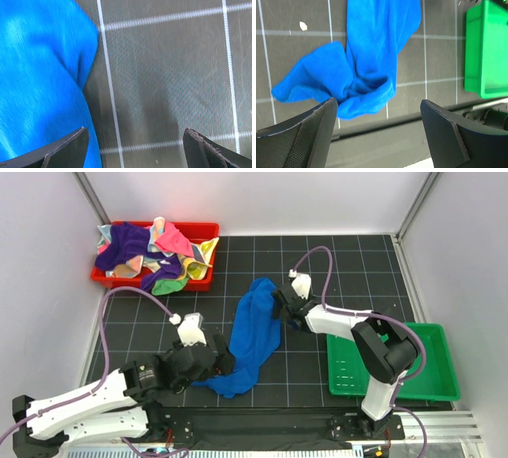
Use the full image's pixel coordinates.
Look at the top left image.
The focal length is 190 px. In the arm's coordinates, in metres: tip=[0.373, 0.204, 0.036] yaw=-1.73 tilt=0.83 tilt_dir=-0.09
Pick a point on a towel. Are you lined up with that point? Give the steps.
Towel: pixel (30, 81)
Spot straight below the gripper: (137, 130)
Gap right in the image ≈ -0.087 m
Gap up in the image ≈ 0.041 m
Image right, in the arm's axes = (cos(yaw), sin(yaw)) = (cos(-1.73), sin(-1.73)) = (-0.159, -0.987)
Image up, in the arm's axes = (-sin(yaw), cos(yaw)) = (0.987, -0.159)
Move = gap right * image right + gap up * image up = -0.087 * (-0.159, -0.987) + 0.041 * (0.987, -0.159) = (0.054, 0.079) m
Goal = tip + move = (0.373, 0.204) + (0.054, 0.079) = (0.427, 0.283) m
Distance to move = sqrt(0.054^2 + 0.079^2) = 0.096 m
Lined up (within 0.02 m)? 0.096 >= 0.02, so no
